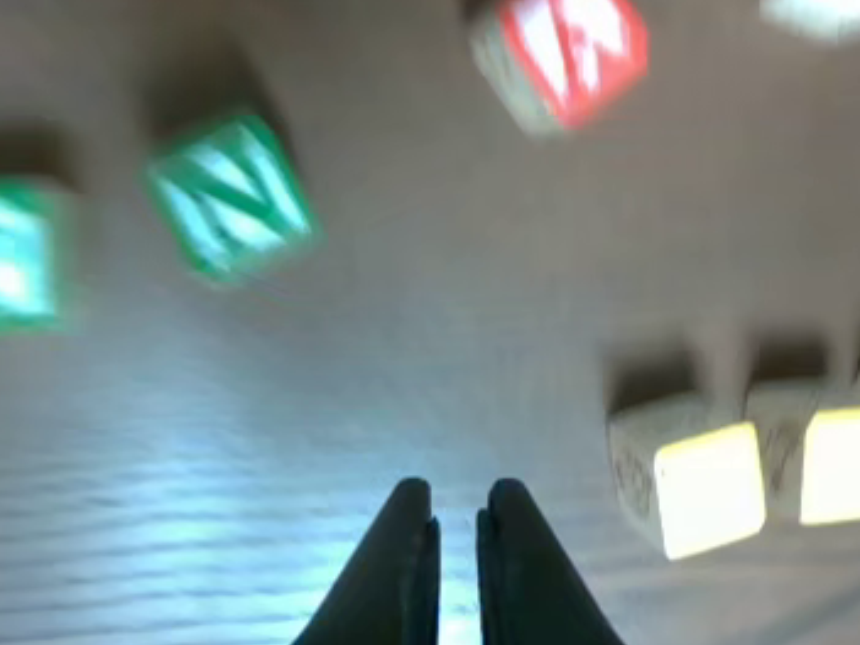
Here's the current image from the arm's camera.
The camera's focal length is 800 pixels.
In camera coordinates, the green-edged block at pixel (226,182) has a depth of 0.18 meters.
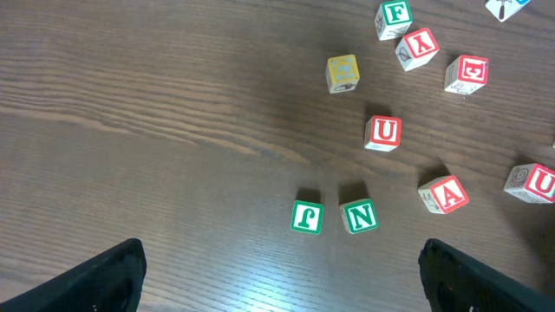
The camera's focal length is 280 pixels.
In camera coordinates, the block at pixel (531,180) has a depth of 0.28 meters.
